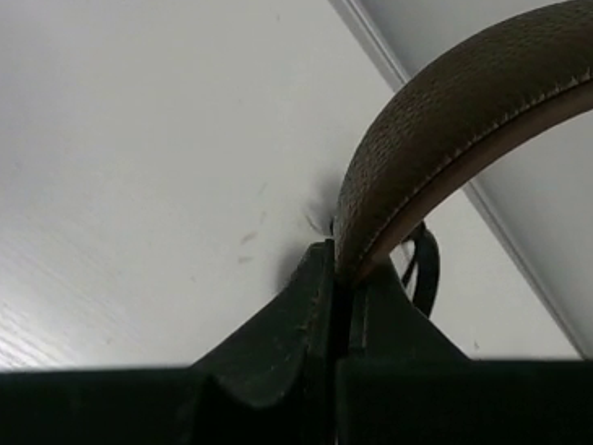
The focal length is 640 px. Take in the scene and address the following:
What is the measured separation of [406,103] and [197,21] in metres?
0.379

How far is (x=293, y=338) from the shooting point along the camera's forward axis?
0.300 feet

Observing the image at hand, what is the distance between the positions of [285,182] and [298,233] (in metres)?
0.044

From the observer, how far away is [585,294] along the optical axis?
2.877 ft

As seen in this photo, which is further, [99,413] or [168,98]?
[168,98]

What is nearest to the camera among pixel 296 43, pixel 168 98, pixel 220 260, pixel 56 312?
pixel 56 312

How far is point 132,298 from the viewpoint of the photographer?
1.438 feet

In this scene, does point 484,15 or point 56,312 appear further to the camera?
point 484,15

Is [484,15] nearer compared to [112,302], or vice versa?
[112,302]

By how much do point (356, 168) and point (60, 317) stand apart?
32.7cm

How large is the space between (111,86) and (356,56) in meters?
0.243

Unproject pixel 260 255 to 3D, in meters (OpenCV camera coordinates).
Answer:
(-0.026, 0.025, 0.511)

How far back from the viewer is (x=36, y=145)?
0.392 meters

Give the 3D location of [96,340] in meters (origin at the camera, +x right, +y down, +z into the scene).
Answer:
(-0.123, 0.073, 0.422)

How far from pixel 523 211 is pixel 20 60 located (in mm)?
610

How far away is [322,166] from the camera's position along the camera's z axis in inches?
21.76

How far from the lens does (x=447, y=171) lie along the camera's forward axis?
0.106 m

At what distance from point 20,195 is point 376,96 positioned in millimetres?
332

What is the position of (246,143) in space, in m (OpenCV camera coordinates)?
(-0.037, -0.061, 0.496)

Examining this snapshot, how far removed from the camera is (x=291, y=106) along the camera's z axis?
0.527 meters

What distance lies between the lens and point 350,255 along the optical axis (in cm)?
11.7

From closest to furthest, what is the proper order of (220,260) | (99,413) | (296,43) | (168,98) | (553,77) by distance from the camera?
(99,413), (553,77), (168,98), (220,260), (296,43)

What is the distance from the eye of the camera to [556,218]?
768mm
